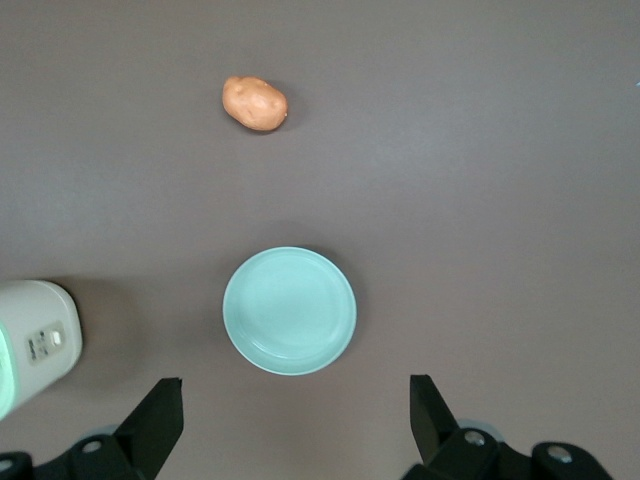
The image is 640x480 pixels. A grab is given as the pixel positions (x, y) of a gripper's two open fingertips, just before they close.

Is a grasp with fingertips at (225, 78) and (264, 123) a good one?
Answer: No

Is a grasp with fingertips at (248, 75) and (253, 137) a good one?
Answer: Yes

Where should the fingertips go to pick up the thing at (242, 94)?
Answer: [[243, 133], [268, 77]]

